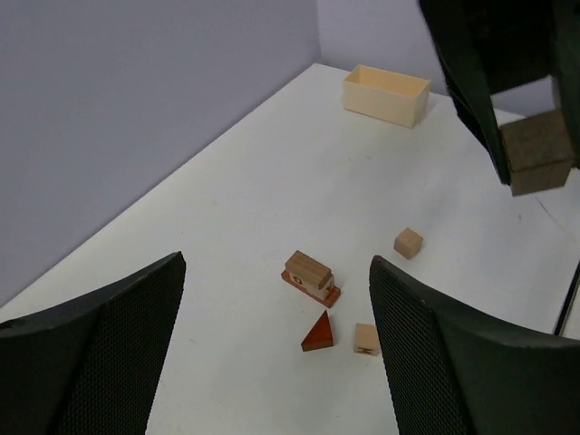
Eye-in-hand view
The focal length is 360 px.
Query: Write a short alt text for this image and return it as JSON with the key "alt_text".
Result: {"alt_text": "Small wooden-looking blocks and an open box on a white table, seen between dark gripper fingers"}
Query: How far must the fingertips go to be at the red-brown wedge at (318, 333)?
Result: 33.9 cm away.
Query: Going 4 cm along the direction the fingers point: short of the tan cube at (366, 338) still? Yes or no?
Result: Yes.
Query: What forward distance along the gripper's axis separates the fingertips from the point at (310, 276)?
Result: Roughly 16.5 cm.
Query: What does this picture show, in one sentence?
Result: Dark gripper fingers frame a white tabletop holding a few small brown, tan and reddish blocks, with an open light-coloured box toward the back.
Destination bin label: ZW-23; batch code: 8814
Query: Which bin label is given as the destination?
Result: The destination bin label is ZW-23.
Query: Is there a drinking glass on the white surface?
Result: No, there isn't.
